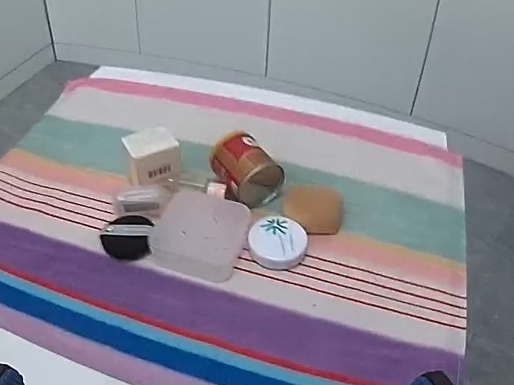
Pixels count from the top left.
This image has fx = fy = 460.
The overall length of the clutter near x=254, y=178 works out to 8 centimetres.
The real-world width of the clutter near x=254, y=178 is close to 5 centimetres.
The real width of the white round compact near x=278, y=242 is roughly 6 centimetres.
In this image, the depth of the clutter near x=254, y=178 is roughly 45 centimetres.
